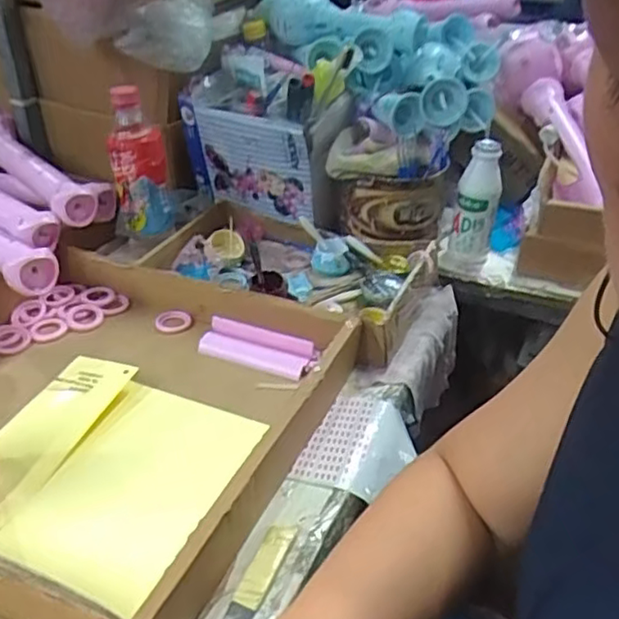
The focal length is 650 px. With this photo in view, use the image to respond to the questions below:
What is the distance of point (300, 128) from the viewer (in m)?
0.729

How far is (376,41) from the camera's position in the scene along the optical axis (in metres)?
0.787

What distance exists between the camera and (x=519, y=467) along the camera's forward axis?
34.6cm

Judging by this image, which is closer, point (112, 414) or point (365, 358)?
point (112, 414)

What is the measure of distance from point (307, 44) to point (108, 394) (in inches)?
21.33

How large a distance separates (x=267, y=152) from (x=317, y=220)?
0.101 m

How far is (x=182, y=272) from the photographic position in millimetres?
750

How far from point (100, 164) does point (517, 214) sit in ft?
2.092

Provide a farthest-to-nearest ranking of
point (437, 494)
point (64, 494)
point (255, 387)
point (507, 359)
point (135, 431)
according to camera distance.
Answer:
point (507, 359)
point (255, 387)
point (135, 431)
point (64, 494)
point (437, 494)

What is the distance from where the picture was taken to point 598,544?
26.1 centimetres

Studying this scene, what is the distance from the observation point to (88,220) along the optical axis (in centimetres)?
73.1

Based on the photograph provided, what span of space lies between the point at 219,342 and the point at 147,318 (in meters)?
0.096

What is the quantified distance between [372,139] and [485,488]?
0.512 meters

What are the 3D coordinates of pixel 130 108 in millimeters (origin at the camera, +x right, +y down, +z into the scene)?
(-202, -227, 730)

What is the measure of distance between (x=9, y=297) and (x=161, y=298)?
0.152m

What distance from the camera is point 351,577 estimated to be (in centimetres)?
31.3

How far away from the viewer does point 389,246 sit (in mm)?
777

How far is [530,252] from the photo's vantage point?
77.2cm

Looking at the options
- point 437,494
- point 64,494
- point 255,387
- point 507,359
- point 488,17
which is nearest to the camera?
point 437,494

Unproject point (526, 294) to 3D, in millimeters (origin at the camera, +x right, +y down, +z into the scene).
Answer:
(261, -18, 780)

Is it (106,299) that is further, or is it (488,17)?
(488,17)

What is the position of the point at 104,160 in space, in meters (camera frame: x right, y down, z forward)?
(-0.316, -0.230, 0.998)
